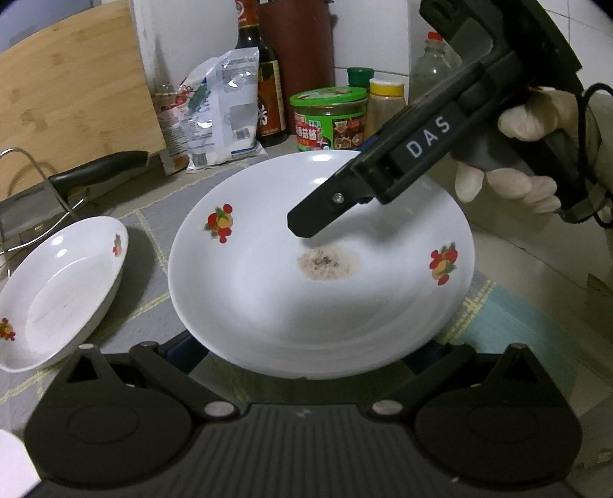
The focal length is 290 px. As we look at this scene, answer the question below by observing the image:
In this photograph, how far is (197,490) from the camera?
0.111 ft

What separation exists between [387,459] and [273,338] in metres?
0.100

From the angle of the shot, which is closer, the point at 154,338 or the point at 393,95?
the point at 154,338

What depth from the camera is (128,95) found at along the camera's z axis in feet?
0.864

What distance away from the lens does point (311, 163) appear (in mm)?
219

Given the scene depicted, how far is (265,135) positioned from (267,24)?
6.94 inches

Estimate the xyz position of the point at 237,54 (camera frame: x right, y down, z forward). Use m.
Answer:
(-0.086, -0.260, 0.295)

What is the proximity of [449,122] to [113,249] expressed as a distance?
27.1 centimetres

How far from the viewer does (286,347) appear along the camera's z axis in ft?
0.431

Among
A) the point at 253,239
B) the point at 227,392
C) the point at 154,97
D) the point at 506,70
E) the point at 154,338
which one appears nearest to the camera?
the point at 506,70

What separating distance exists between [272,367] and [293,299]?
0.063 meters

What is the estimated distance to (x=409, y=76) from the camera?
0.320 m

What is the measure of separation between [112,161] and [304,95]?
0.260 meters

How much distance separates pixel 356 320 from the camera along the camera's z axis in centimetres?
15.3

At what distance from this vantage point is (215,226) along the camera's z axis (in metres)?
0.189

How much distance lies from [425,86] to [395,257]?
10.67 inches

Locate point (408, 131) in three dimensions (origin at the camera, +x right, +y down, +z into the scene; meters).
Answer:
(0.040, -0.047, 0.096)

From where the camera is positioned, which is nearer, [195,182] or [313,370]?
[313,370]

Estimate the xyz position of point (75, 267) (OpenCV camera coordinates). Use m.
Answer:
(-0.232, 0.011, 0.221)

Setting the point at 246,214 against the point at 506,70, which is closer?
the point at 506,70

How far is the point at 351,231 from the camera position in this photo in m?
0.201

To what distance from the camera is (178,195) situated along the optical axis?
1.020 ft

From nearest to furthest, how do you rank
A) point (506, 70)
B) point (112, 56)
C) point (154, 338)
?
point (506, 70), point (154, 338), point (112, 56)
